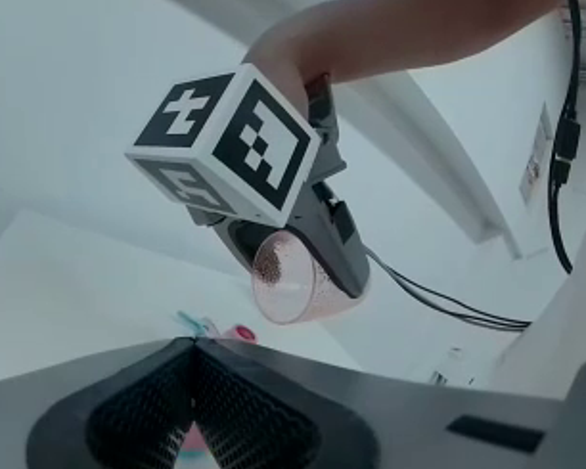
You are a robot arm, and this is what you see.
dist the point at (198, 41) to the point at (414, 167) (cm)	91
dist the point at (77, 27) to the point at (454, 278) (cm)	208
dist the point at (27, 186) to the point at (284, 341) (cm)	66
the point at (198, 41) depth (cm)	55
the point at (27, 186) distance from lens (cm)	45
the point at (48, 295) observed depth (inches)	12
